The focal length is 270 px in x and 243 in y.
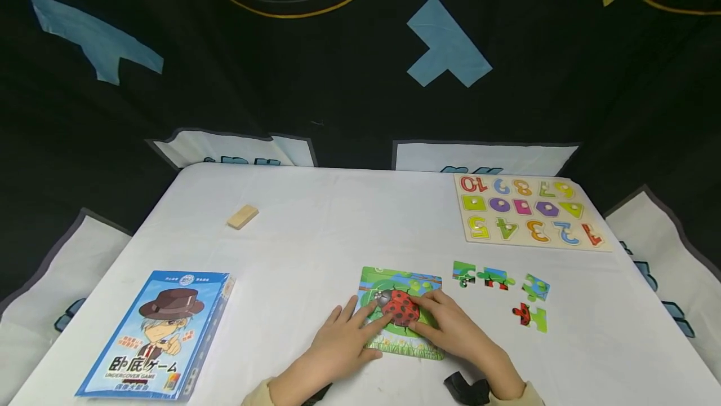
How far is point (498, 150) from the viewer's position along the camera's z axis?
0.637m

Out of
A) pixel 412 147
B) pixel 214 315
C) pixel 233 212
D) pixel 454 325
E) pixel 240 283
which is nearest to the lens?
pixel 454 325

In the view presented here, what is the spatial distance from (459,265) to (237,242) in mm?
433

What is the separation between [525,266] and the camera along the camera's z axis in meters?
0.524

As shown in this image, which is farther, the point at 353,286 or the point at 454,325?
the point at 353,286

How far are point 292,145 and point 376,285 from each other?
0.405 m

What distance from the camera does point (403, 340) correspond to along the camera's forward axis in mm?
429

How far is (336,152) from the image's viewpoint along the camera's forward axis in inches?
25.95

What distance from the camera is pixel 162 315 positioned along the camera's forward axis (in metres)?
0.415

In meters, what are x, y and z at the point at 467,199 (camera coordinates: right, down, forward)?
(0.228, -0.007, 0.633)

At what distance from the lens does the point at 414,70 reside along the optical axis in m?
0.483

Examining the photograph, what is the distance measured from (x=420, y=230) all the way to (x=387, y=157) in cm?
21.7

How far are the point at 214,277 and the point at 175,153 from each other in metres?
0.384

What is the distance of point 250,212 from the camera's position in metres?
0.583

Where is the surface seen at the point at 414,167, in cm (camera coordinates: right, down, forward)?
(11.9, -9.9, 69.7)

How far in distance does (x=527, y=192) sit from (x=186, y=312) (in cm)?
72.8

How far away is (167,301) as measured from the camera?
0.430m

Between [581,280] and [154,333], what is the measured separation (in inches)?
28.24

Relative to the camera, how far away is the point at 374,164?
2.254 ft

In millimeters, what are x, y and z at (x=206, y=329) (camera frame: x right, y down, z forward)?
(-241, 211, 407)

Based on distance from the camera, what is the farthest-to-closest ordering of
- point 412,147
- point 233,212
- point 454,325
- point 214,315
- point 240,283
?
point 412,147
point 233,212
point 240,283
point 214,315
point 454,325

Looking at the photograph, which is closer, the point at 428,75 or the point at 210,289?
the point at 210,289

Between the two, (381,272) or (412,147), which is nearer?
(381,272)
